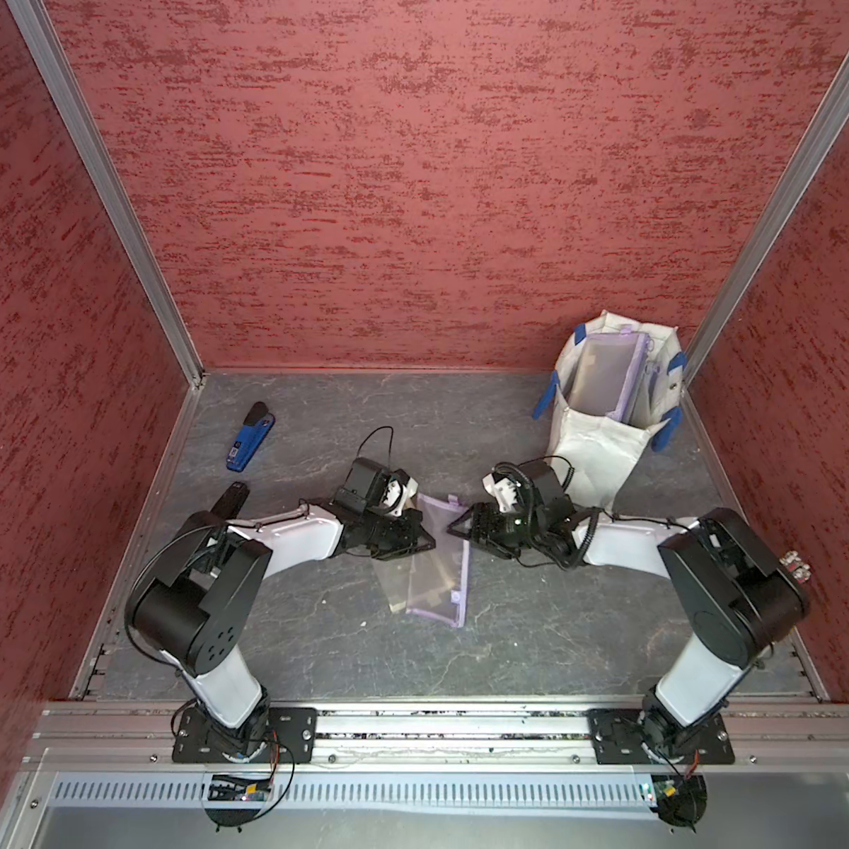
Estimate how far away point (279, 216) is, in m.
0.951
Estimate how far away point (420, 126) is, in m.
0.826
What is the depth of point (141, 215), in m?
0.960
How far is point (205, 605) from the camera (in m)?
0.469
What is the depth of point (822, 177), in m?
0.858
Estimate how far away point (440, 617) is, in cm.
85.2
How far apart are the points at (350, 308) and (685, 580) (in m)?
0.843
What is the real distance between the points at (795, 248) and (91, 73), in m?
1.202
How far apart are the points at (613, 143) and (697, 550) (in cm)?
68.9
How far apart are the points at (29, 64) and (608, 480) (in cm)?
112.1
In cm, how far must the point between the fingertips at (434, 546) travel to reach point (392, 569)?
9.4
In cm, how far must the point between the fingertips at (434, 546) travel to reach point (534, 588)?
19.2
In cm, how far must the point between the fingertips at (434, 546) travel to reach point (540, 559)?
20.2
